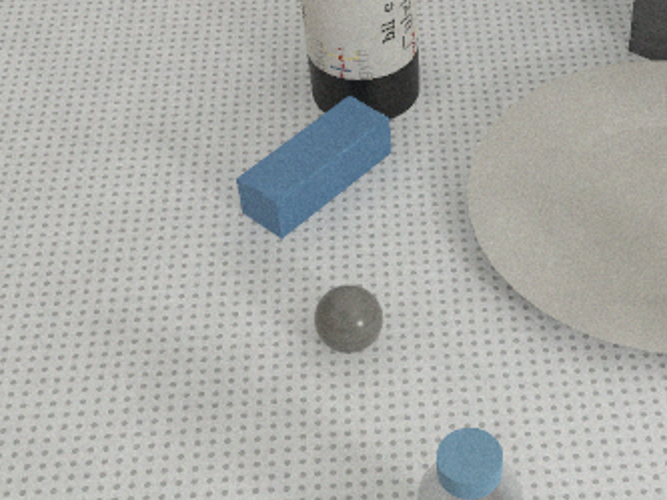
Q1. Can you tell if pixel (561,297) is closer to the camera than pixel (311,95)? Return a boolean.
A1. True

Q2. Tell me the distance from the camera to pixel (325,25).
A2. 841 millimetres.

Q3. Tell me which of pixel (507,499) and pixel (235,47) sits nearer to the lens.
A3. Pixel (507,499).

